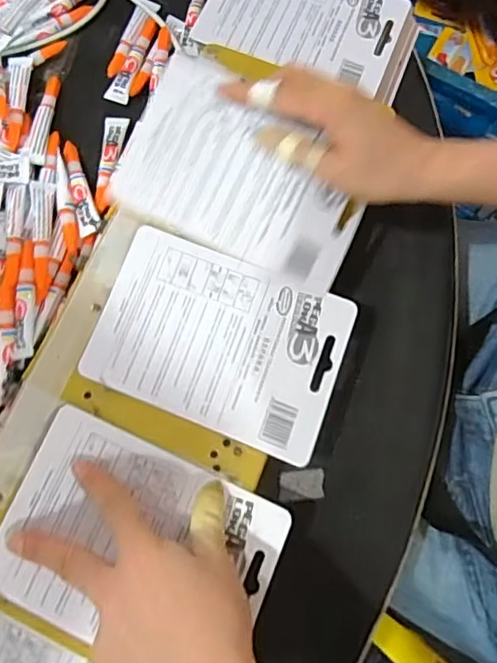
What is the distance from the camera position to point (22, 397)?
1.323 feet

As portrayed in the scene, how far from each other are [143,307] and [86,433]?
8.8 cm

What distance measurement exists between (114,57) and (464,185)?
31.5 cm

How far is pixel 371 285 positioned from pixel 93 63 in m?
0.308

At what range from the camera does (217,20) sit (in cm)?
44.1

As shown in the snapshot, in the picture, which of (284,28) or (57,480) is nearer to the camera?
(57,480)

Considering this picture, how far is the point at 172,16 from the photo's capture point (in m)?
0.466

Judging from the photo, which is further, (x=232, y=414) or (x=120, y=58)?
(x=120, y=58)

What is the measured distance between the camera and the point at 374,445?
17.35 inches

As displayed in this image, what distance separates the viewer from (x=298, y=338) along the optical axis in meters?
0.398

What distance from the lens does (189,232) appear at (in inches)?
15.29

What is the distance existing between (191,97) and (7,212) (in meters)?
0.181

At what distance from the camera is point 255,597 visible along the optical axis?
0.386 m

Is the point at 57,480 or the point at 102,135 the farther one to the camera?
the point at 102,135

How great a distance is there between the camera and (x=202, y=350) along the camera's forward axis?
403mm

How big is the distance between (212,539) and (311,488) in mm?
96

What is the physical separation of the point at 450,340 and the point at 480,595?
18.5cm

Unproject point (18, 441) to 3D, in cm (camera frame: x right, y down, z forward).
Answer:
(-15.0, 6.6, 40.2)

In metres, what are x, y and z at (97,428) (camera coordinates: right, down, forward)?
(-0.099, 0.058, 0.399)

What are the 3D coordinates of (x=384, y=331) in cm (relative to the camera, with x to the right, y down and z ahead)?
(10.4, -0.4, 44.6)

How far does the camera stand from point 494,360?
486mm
